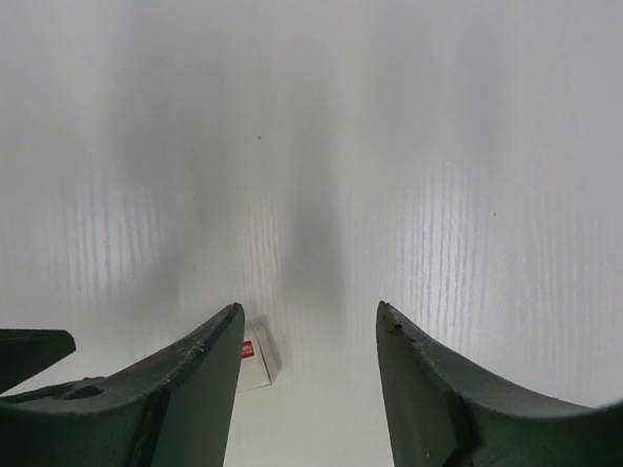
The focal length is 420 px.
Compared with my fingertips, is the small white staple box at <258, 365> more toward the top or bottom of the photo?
bottom
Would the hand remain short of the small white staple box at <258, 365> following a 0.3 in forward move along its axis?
yep
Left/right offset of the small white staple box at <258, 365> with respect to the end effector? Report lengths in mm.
left 29 mm
